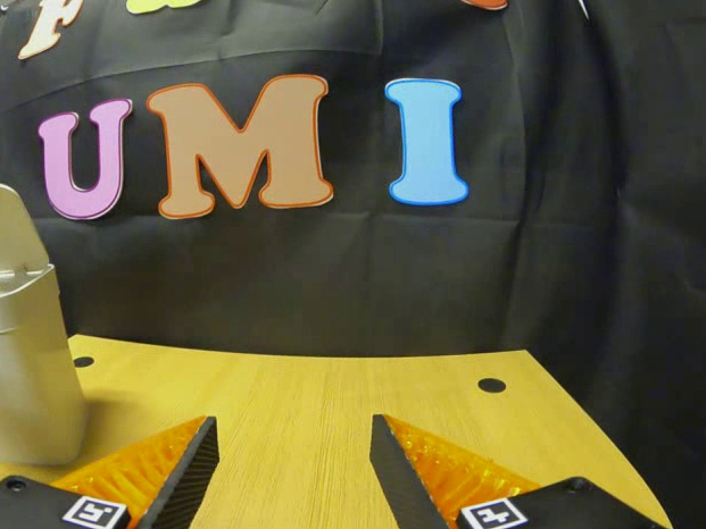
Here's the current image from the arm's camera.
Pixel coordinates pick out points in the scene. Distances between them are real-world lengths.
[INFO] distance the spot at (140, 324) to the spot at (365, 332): 48.7 cm
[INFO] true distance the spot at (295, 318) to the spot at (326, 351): 10.2 cm
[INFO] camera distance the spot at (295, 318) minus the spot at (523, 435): 28.5 cm
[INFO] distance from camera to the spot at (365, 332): 73.1 cm
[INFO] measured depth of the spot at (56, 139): 61.1 cm
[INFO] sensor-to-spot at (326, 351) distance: 73.7 cm
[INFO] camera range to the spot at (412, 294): 71.8 cm
